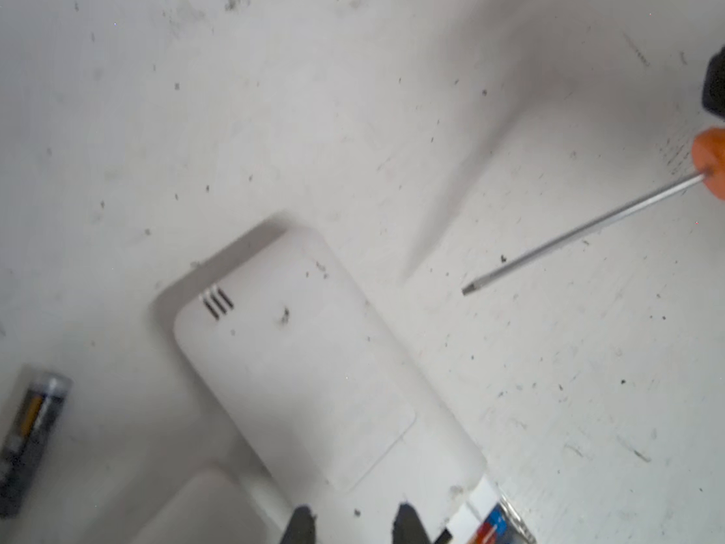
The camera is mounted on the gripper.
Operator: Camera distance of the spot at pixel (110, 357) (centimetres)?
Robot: 12.8 cm
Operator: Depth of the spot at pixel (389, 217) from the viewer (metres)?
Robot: 0.168 m
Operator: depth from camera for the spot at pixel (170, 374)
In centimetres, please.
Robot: 13.1 cm
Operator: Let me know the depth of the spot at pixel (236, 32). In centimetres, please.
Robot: 16.8 cm
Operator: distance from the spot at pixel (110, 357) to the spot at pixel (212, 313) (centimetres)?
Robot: 3.5 cm
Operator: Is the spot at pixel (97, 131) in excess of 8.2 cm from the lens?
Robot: yes
